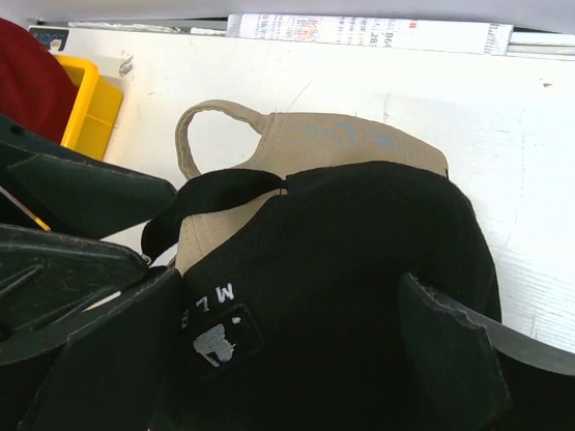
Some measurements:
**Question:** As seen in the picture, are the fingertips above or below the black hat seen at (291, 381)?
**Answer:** above

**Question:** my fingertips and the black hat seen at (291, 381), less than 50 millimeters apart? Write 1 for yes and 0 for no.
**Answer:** 1

